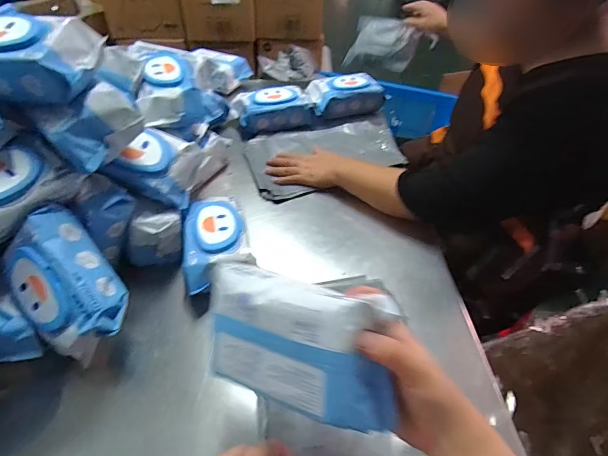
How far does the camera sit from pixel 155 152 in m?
0.58

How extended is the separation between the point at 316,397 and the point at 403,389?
6.6 cm

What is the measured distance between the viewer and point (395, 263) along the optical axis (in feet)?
2.15

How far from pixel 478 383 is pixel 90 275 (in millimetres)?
519

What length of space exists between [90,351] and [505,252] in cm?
71.4

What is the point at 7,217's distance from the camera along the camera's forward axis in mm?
478

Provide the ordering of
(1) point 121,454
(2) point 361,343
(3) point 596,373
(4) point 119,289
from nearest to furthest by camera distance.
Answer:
(2) point 361,343, (1) point 121,454, (4) point 119,289, (3) point 596,373

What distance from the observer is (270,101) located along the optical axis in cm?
90.4

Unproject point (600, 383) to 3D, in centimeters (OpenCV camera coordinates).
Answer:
(71.6, 37.7, 91.9)

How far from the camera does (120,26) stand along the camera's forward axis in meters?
1.80

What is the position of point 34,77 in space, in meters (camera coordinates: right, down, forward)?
(-0.323, -0.181, 0.472)

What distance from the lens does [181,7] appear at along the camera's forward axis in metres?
1.77

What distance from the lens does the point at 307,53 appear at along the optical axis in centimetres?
153.5

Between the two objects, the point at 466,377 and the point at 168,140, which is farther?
the point at 168,140

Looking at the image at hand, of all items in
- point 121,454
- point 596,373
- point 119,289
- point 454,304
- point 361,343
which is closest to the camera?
point 361,343

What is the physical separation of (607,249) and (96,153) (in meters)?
1.78

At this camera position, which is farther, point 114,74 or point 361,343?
point 114,74

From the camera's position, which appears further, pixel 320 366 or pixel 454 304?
pixel 454 304

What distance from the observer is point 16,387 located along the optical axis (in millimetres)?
519

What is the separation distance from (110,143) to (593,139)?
736mm

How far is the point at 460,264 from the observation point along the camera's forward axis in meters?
0.76

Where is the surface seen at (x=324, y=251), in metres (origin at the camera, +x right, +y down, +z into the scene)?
(0.036, 0.040, 0.667)

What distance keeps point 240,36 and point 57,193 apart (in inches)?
65.09
